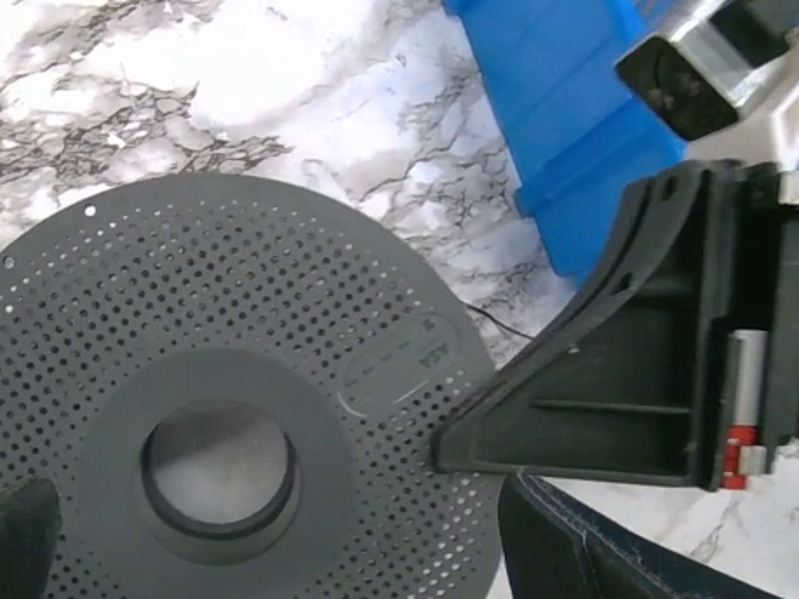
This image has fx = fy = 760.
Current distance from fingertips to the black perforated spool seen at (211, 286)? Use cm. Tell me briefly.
Approximately 10.8 cm.
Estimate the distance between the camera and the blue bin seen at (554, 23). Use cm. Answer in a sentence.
The depth is 40.2 cm.
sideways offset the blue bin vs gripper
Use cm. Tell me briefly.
13.7 cm right, roughly.
